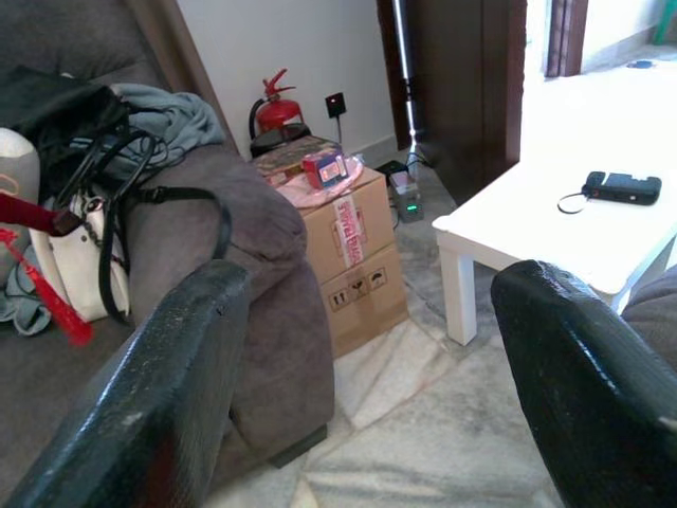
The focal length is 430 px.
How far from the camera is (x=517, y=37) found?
86.0cm

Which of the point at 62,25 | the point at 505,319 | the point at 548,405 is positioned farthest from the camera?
the point at 62,25

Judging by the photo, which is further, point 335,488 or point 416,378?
point 416,378

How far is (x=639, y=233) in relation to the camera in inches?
28.64

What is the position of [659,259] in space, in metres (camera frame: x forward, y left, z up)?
(0.745, -0.563, -0.007)

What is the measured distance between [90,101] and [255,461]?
74.7 cm

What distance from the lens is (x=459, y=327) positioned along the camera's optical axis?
1026 mm

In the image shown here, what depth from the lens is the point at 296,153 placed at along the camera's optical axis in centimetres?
105.1

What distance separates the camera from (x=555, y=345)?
7.3 cm

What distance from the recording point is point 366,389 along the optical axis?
102.5 centimetres

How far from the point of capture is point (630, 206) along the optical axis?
78.9 centimetres

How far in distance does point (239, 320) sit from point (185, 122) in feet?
2.90

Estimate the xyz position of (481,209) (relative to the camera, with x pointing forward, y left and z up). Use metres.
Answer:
(0.895, -0.299, 0.098)

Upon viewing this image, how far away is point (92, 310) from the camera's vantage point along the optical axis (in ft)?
2.18

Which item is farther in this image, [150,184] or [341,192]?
[341,192]

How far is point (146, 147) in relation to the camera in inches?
32.01

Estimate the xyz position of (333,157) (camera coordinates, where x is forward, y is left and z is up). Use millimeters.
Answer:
(910, 14, 210)

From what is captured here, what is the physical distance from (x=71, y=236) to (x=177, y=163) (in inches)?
10.25

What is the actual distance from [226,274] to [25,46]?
1082 millimetres

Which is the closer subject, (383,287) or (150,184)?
(150,184)

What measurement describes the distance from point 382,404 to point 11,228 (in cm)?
80.2

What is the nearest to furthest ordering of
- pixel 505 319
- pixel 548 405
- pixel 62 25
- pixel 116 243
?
pixel 548 405 → pixel 505 319 → pixel 116 243 → pixel 62 25

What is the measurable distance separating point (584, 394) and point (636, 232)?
2.692 ft
